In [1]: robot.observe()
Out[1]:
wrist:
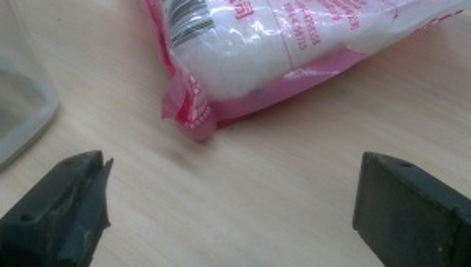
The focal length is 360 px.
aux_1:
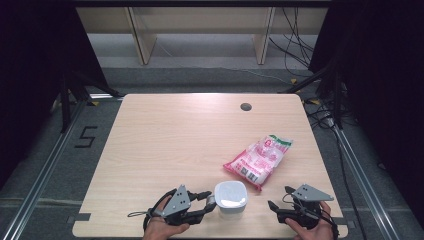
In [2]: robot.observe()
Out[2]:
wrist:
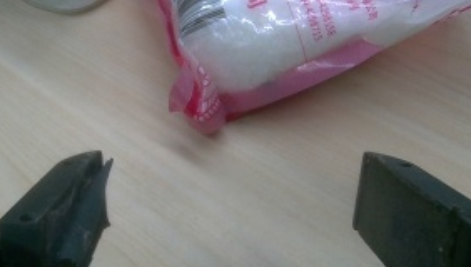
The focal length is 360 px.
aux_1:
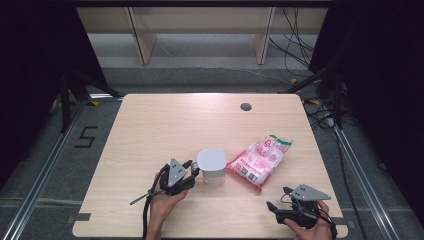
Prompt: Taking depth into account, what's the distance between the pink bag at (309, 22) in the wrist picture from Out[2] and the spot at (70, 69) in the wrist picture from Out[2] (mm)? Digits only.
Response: 127

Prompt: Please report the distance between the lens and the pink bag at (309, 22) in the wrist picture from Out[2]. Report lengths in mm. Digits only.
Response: 143

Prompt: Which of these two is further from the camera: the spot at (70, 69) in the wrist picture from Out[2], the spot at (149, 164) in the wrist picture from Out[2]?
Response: spot at (70, 69) in the wrist picture from Out[2]

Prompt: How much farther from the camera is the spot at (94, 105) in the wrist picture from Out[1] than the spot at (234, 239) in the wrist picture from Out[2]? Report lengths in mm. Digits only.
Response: 45

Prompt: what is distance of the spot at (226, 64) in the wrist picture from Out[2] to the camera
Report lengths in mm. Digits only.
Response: 150

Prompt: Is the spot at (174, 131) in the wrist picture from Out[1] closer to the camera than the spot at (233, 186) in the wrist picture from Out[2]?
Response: Nope.

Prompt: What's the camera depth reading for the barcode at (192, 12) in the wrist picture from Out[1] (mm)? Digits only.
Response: 156

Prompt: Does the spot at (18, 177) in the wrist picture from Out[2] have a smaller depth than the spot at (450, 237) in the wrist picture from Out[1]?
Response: Nope.

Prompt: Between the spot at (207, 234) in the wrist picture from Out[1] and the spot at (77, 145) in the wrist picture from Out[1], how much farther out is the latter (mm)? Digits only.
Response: 24

